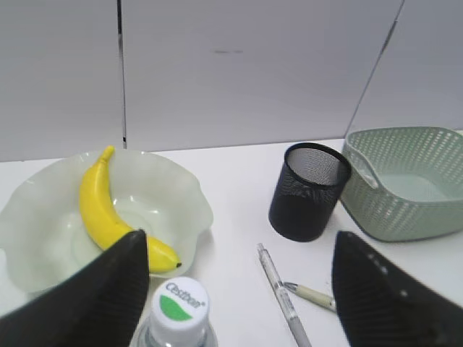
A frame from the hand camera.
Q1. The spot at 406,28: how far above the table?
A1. about 19.8 centimeters

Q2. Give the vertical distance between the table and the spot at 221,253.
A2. about 0.0 centimeters

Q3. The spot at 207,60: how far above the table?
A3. about 14.8 centimeters

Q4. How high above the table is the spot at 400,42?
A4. about 17.6 centimeters

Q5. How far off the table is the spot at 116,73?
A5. about 13.1 centimeters

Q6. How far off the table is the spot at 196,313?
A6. about 16.7 centimeters

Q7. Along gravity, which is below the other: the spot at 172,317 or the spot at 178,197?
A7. the spot at 178,197

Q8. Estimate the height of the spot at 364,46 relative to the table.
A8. about 16.9 centimeters

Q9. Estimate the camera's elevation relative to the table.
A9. about 34.5 centimeters

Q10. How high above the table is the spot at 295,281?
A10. about 0.0 centimeters

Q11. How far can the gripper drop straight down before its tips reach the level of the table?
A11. about 24.4 centimeters

